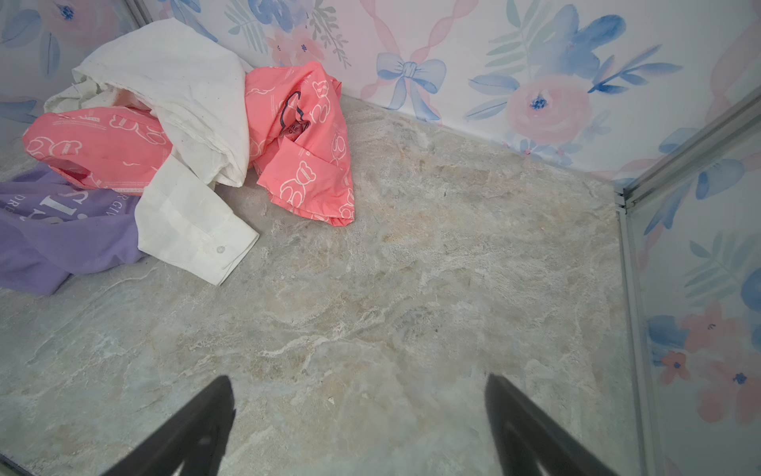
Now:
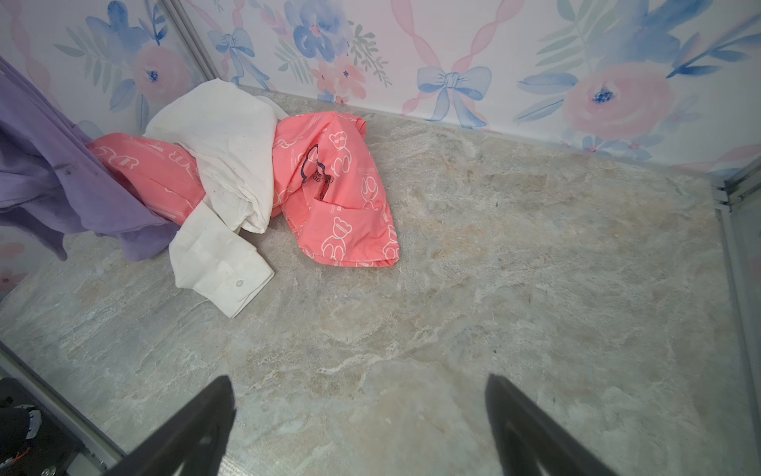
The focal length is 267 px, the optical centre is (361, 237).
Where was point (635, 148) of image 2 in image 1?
[560, 154]
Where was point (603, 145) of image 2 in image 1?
[536, 149]
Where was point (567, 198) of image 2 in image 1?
[505, 192]
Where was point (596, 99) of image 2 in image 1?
[533, 105]
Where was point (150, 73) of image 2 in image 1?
[62, 8]
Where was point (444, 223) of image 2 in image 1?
[396, 208]
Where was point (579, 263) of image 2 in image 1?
[512, 251]
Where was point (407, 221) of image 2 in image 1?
[360, 205]
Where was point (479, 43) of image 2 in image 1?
[436, 36]
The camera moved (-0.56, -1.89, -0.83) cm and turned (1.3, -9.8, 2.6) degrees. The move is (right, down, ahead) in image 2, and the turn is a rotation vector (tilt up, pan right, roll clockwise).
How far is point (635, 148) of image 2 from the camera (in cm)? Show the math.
Match in image 1: (560, 154)
Lens distortion: small
With the camera's turn undone = (560, 154) rotated by (-1.3, 9.8, -2.6) degrees = (635, 136)
Disparity in y = 136 - 148 = -12 px
Pixels from centre = 136 - 237 = -101 px
Depth = (focal length × move down - pixels from centre × move ahead) / disparity = (267 × (-1.89) - (-101) × (-0.83)) / (-12) = (-504.63 - 83.83) / (-12) = -588.46 / (-12) = 49.0 cm
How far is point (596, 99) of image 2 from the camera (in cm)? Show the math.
Match in image 1: (533, 105)
Lens distortion: small, but non-square pixels can throw off triangulation
Estimated depth ≈ 45.6 cm
